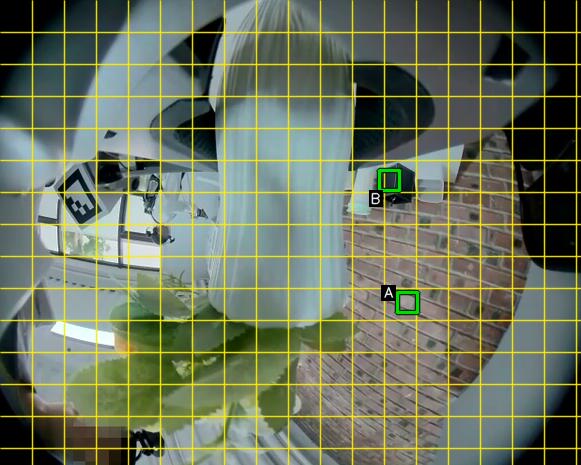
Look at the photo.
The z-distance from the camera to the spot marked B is 43.4 centimeters.
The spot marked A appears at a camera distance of 41.1 centimeters.
